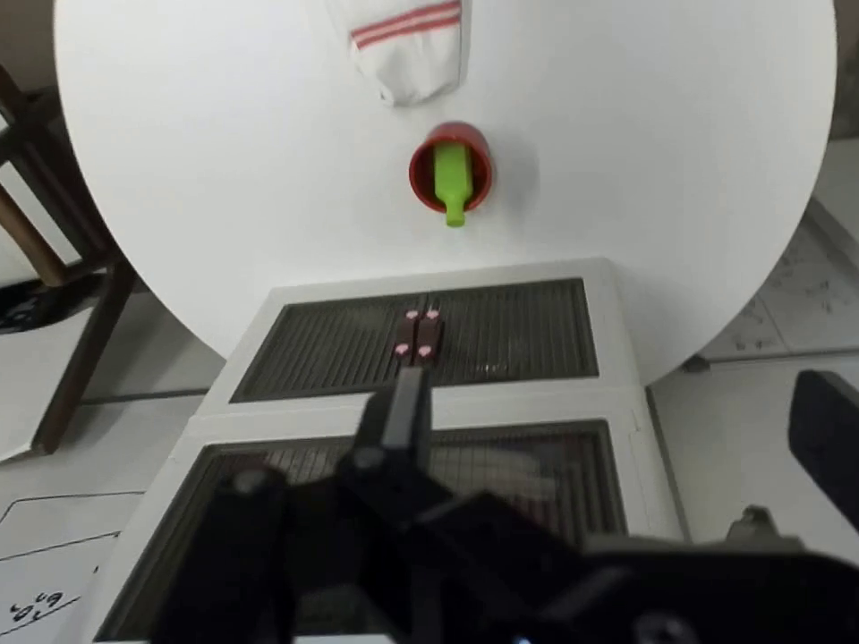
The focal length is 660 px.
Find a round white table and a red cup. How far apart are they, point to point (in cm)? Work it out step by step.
Round white table: pixel (672, 178), depth ≈ 78.0 cm
Red cup: pixel (423, 184), depth ≈ 75.6 cm
Gap across the image ≈ 29.4 cm
Depth gap = 78.0 - 75.6 = 2.4 cm
Total distance = sqrt(gap across the image^2 + depth gap^2) = sqrt(29.4^2 + 2.4^2) = 29.5 cm
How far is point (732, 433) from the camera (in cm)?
92.1
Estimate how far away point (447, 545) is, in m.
0.088
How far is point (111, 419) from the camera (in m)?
1.304
